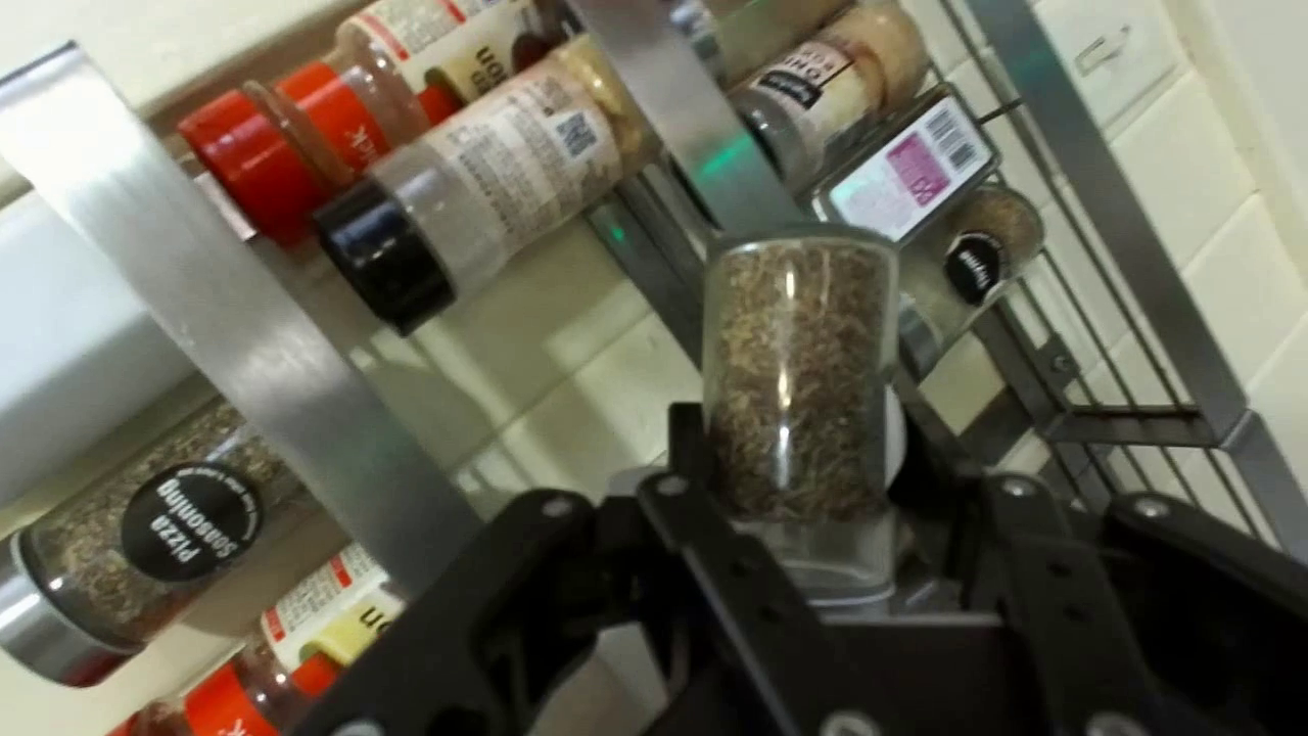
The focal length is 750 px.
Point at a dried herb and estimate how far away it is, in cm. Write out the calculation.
Position in the image: (801, 409)
Edges: (797, 519), (802, 239)
Span in pixels = sqrt((802 - 797)^2 + (519 - 239)^2) = 280 px
True span ≈ 5.6 cm
Depth = focal length * true span / span in pixels = 750 * 5.6 / 280 = 15.0 cm
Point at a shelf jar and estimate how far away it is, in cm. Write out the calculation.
Position in the image: (193, 517)
Edges: (87, 486), (186, 608)
Span in pixels = sqrt((186 - 87)^2 + (608 - 486)^2) = 157 px
True span ≈ 4.0 cm
Depth = focal length * true span / span in pixels = 750 * 4.0 / 157 = 19.1 cm
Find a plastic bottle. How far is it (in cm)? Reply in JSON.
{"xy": [834, 88], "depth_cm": 27.6}
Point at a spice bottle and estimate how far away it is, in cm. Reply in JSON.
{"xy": [801, 358], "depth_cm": 14.9}
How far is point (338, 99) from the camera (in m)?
0.216
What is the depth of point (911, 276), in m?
0.284
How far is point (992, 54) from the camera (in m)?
0.267
